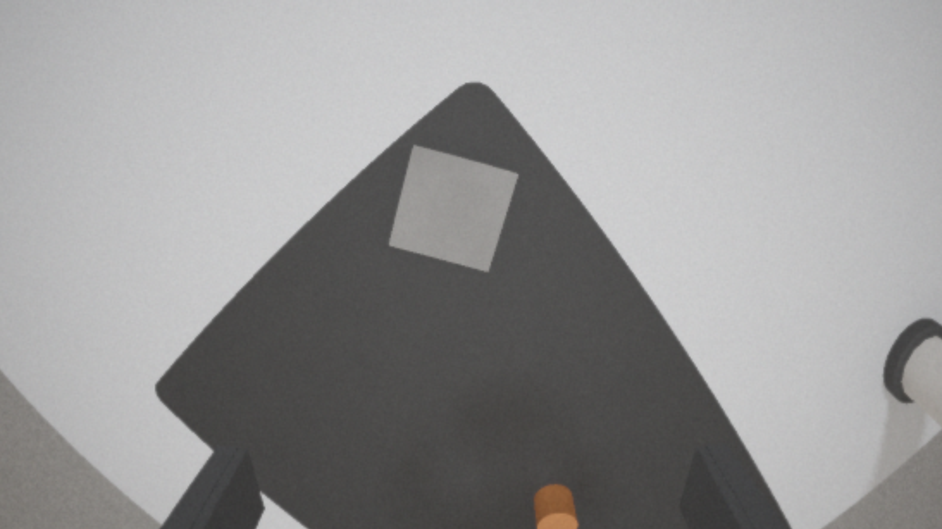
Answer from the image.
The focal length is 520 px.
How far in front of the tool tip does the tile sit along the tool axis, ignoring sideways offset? 10.7 inches
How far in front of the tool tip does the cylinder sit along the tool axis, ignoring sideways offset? 9.7 inches
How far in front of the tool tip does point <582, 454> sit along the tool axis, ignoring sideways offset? 11.0 inches
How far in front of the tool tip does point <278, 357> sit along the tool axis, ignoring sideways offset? 11.1 inches
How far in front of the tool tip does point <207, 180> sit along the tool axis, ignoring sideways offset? 11.0 inches
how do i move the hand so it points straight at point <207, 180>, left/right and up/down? left 7.8 inches; up 1.2 inches
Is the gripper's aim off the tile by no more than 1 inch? yep
